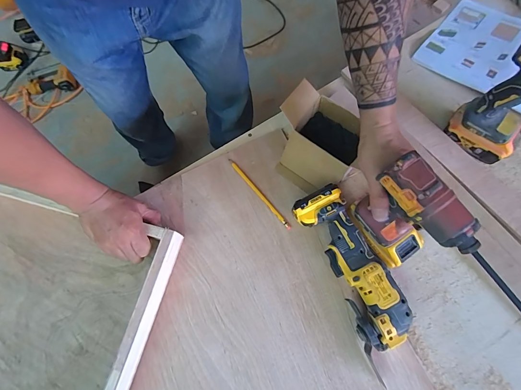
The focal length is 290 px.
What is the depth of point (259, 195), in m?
0.56
